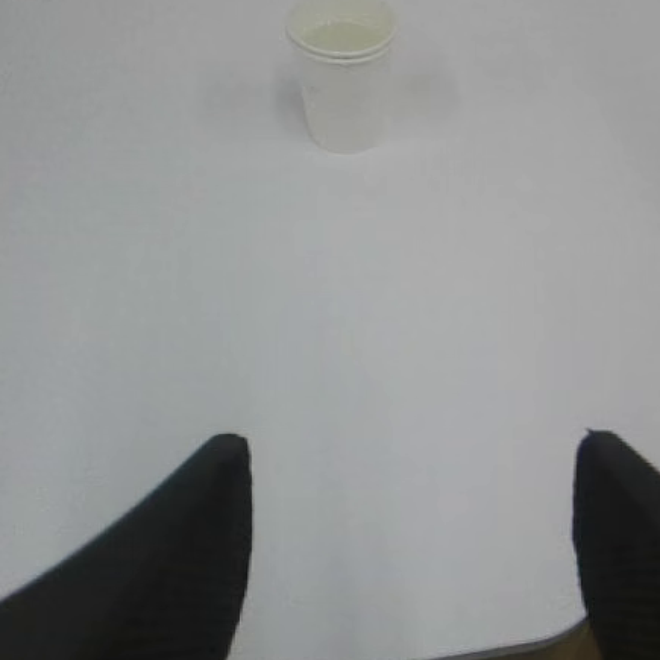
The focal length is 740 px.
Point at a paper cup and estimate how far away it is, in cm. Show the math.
Pixel: (343, 69)
Edge pixels: (298, 70), (386, 70)
Apparent size = 386 - 298 = 88 px
Actual size ≈ 5.7 cm
Distance from the camera = focal length × actual size / apparent size = 740 × 5.7 / 88 = 47.9 cm
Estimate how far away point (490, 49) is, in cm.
59.4
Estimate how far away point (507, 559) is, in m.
0.348
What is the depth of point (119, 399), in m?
0.395
